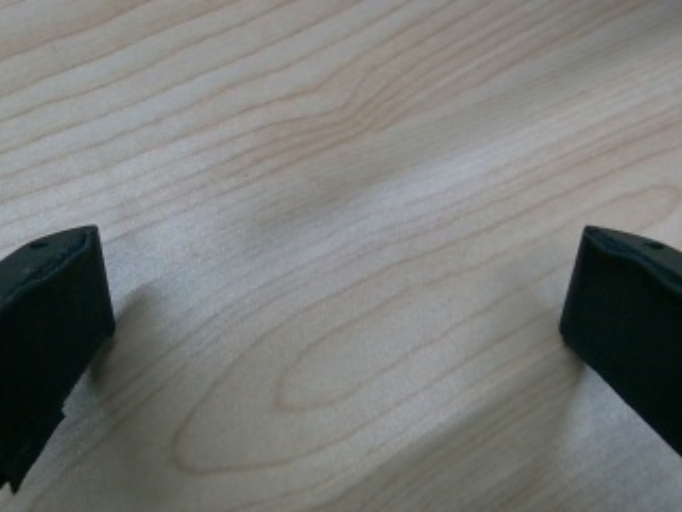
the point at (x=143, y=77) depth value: 11.6 cm.
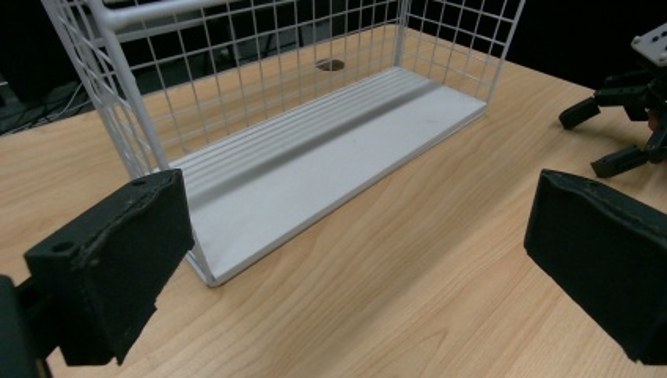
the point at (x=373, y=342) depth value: 22.9 cm.
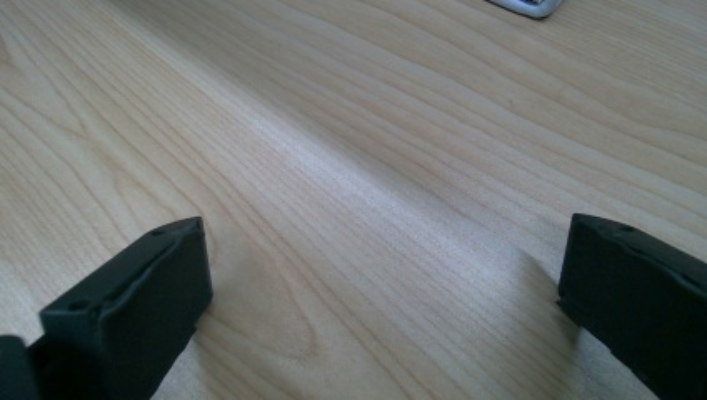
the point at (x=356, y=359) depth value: 9.0 cm.
